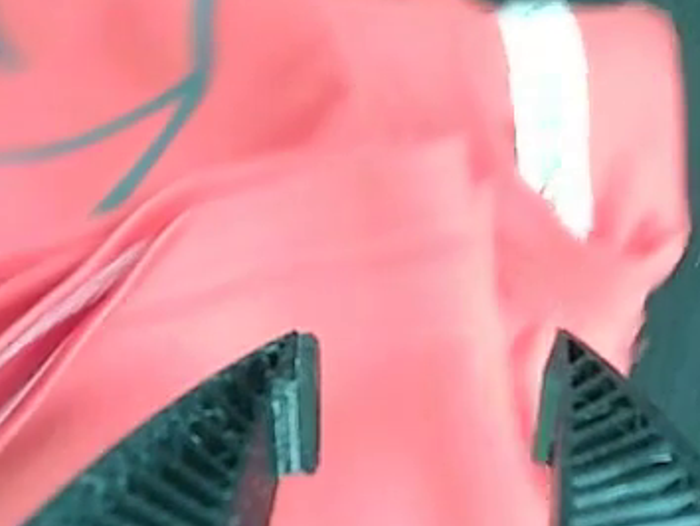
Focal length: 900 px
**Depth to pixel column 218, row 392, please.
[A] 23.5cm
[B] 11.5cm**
[B] 11.5cm

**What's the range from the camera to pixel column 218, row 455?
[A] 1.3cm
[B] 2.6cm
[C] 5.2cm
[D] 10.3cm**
[D] 10.3cm

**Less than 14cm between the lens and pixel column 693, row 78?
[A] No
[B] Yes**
[A] No

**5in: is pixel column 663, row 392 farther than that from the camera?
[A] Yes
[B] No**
[A] Yes

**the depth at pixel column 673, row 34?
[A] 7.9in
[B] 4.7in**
[A] 7.9in

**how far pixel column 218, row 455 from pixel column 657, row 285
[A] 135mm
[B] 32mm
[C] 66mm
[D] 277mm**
[A] 135mm

